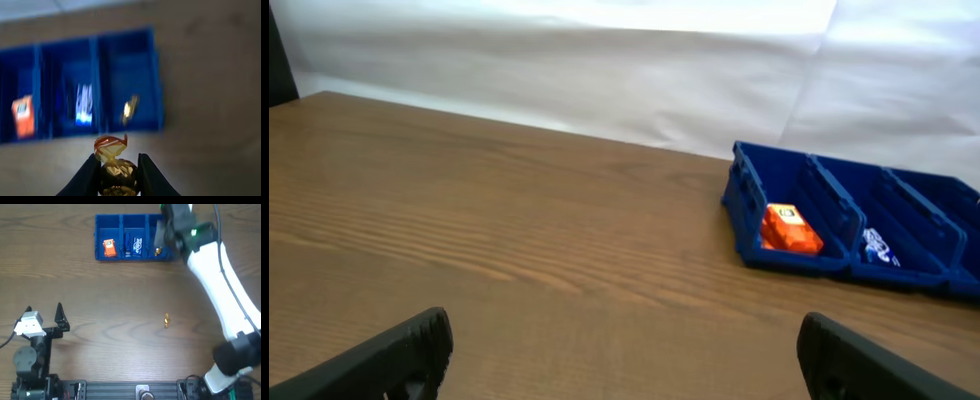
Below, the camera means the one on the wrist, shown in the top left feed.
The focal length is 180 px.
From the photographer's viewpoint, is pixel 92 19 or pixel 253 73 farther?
pixel 92 19

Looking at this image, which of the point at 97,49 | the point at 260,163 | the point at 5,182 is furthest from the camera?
the point at 5,182

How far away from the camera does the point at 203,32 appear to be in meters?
0.365

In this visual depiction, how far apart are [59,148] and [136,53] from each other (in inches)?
9.50

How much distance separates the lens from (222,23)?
36.6 centimetres

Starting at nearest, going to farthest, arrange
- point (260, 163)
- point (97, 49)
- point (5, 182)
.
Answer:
1. point (97, 49)
2. point (260, 163)
3. point (5, 182)

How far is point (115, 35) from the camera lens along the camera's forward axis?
0.952 feet

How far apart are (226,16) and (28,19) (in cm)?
43.5

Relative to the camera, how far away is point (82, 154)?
334 mm

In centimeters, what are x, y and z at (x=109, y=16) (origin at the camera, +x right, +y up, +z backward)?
(-4.6, 17.8, -38.8)

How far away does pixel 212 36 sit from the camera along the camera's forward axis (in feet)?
1.189

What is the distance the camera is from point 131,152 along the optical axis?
32.9 cm

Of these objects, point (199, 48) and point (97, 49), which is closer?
point (97, 49)

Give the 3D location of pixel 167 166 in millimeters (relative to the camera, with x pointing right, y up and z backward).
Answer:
(65, -122, -319)

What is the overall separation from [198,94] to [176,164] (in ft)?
0.440

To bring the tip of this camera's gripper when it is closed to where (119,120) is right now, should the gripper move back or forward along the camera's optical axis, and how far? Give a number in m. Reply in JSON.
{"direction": "forward", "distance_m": 0.233}

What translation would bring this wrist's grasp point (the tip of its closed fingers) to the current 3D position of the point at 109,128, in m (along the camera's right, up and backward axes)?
(-0.032, -0.022, -0.207)

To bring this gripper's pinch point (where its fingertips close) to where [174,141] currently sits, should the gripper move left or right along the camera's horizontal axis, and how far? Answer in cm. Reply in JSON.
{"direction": "right", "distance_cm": 8.4}

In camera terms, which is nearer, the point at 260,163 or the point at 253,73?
the point at 260,163

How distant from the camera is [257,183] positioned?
0.304 metres

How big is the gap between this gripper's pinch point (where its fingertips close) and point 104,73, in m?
0.227

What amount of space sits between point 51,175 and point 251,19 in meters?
0.495

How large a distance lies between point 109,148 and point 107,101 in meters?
0.232

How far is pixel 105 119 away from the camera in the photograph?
0.968 feet

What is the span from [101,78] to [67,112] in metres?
0.101

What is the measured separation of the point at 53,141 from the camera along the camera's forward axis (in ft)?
1.126

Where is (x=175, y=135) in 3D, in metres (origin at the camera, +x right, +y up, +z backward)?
(0.082, -0.068, -0.329)
